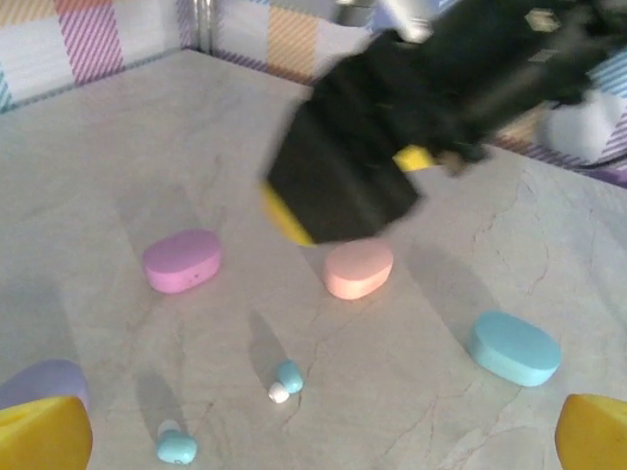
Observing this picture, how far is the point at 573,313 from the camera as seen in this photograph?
0.369m

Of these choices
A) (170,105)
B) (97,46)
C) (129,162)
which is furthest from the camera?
(97,46)

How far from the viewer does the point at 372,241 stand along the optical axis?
379 mm

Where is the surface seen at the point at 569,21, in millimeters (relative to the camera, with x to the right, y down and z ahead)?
(88, -73, 158)

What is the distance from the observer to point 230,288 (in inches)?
13.92

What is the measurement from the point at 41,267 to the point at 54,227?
1.94 inches

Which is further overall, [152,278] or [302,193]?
[152,278]

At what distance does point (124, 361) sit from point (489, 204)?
14.82 inches

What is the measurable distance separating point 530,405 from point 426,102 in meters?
0.231

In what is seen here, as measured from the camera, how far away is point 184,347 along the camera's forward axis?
12.09 inches

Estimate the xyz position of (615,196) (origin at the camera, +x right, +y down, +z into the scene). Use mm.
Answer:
(349, -44, 527)

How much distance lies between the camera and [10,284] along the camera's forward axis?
33.5 cm

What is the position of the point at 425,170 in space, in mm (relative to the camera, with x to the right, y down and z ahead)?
(128, -73, 528)

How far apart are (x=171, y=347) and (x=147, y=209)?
0.524ft

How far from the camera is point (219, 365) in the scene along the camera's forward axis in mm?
299

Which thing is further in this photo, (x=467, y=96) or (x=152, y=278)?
(x=152, y=278)

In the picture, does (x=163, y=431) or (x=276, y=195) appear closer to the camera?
(x=276, y=195)

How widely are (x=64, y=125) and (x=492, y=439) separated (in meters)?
0.523

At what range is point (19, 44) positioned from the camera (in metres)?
0.547

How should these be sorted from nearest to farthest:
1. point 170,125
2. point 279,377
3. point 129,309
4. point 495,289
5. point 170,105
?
1. point 279,377
2. point 129,309
3. point 495,289
4. point 170,125
5. point 170,105

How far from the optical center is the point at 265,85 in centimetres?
67.1

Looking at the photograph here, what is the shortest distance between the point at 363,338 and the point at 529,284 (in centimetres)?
16.6

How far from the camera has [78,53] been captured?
2.029 feet
